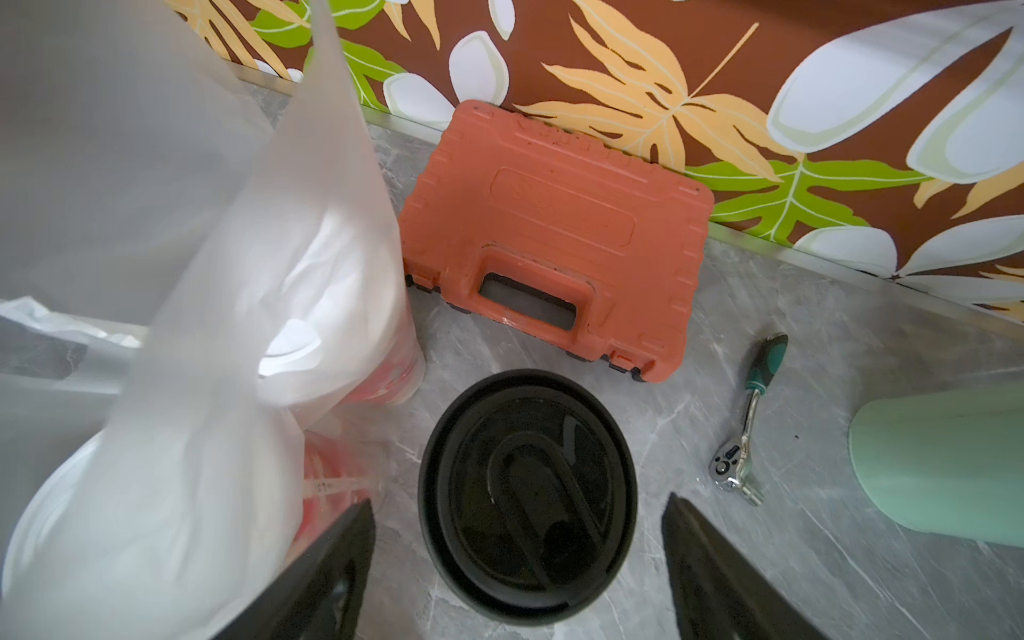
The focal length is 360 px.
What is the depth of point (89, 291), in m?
0.114
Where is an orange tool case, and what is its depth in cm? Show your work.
Pixel: (553, 238)
Edges: (418, 178), (694, 292)
Span in pixels = √((694 − 418)² + (292 − 178)²) = 299 px
Real span ≈ 26.0 cm
Distance = focal length × real span / span in pixels = 360 × 26.0 / 299 = 31.3 cm
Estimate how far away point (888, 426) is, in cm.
30.4
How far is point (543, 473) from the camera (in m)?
0.135
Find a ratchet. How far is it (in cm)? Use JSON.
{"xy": [749, 420], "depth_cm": 31.4}
